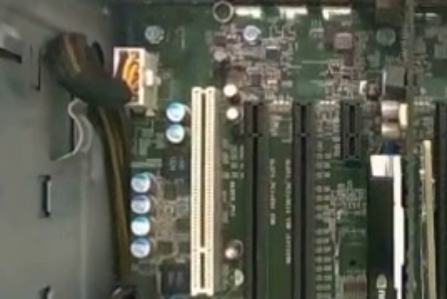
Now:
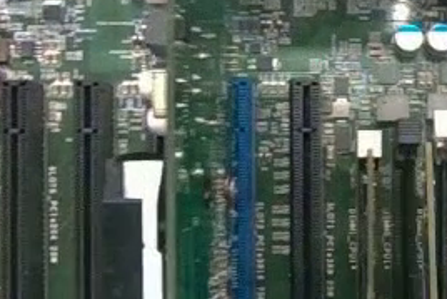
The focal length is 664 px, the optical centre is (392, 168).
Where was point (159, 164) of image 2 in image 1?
[398, 157]
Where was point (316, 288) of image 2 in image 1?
out of view
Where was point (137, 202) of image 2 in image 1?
[389, 179]
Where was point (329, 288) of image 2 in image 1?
out of view
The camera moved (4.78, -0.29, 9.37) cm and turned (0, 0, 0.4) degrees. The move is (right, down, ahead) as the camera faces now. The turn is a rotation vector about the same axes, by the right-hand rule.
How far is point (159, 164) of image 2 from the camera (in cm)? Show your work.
Same point in image 1: (398, 157)
Lens distortion: small
With the camera's turn undone = (398, 157) rotated by (0, 0, -0.4) degrees = (398, 157)
Parallax in x = 398 - 159 = 239 px
Pixels from centre = 398 - 392 = 6 px
Depth = (focal length * move right - pixels from centre * move ahead) / parallax = (664 * 4.78 - 6 * 9.37) / 239 = (3173.92 - 56.22) / 239 = 3117.7 / 239 = 13.0 cm
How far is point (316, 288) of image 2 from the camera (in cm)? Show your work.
Same point in image 1: out of view, so can't triangulate
Depth by eye: about 19.5 cm
